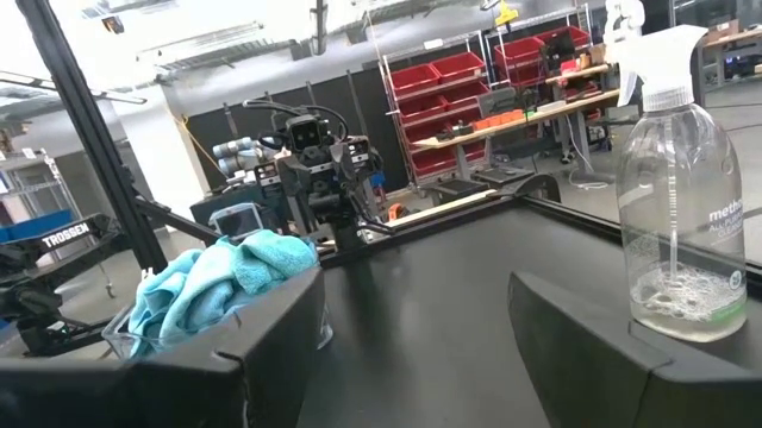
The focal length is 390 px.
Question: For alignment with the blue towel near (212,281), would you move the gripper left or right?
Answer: My answer: left.

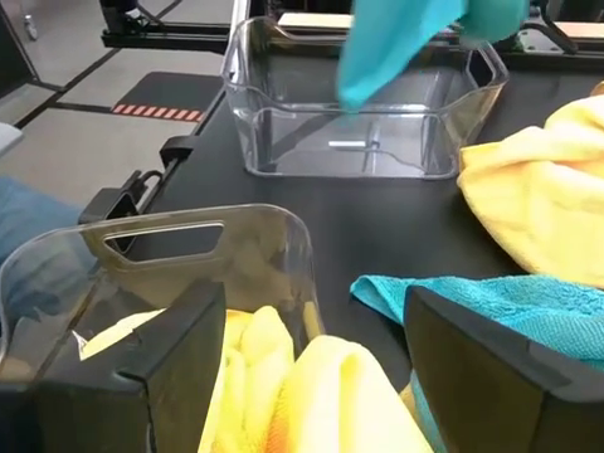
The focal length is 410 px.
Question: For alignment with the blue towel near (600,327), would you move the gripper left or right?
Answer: My answer: right.

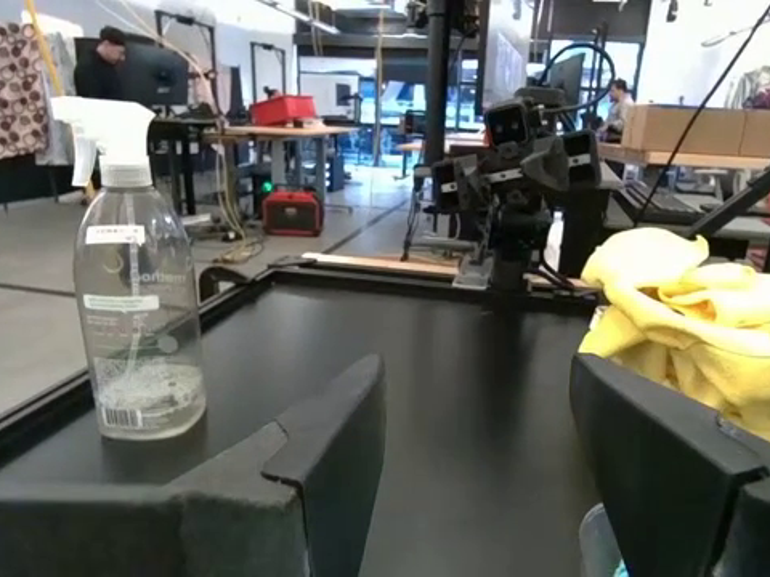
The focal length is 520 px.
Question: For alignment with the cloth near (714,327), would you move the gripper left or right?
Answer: My answer: right.

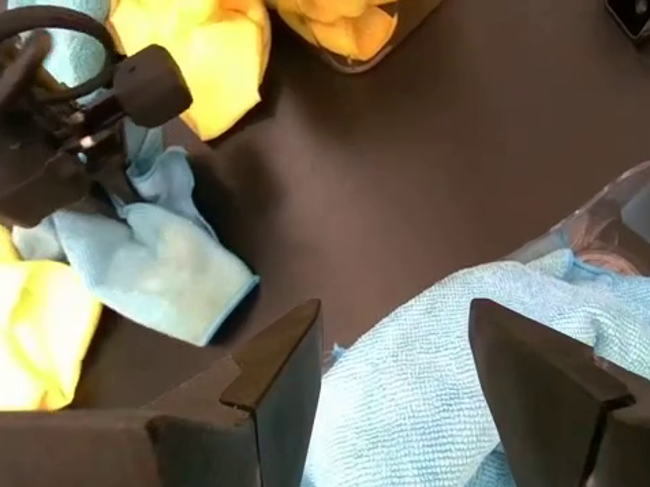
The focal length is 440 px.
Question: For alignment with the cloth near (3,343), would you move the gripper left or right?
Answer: My answer: left.

